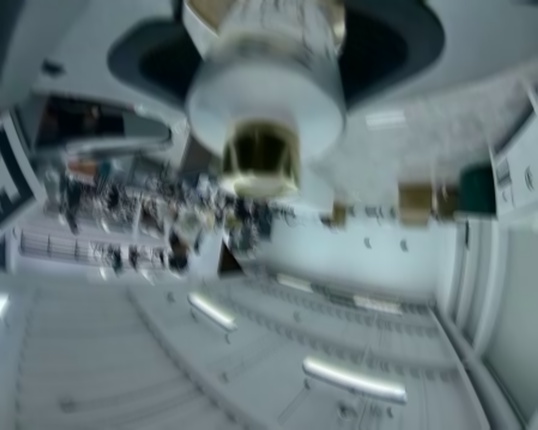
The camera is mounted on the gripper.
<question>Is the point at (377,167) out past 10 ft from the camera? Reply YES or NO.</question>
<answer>NO</answer>
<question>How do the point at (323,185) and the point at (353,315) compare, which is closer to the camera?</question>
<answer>The point at (323,185)</answer>
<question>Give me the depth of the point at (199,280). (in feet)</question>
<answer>Approx. 14.9 ft</answer>
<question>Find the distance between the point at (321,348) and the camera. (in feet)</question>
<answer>Approx. 8.6 ft</answer>
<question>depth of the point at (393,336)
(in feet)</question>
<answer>Approx. 9.5 ft</answer>
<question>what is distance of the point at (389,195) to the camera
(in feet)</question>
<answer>Approx. 11.0 ft</answer>
